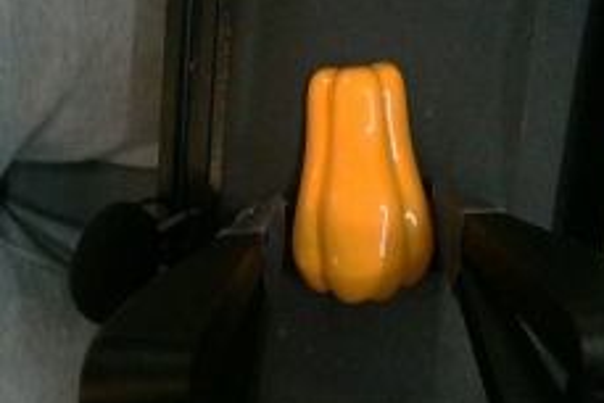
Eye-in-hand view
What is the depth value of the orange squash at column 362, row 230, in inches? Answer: 5.3 in
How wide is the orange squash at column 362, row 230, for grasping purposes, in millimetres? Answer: 40 mm
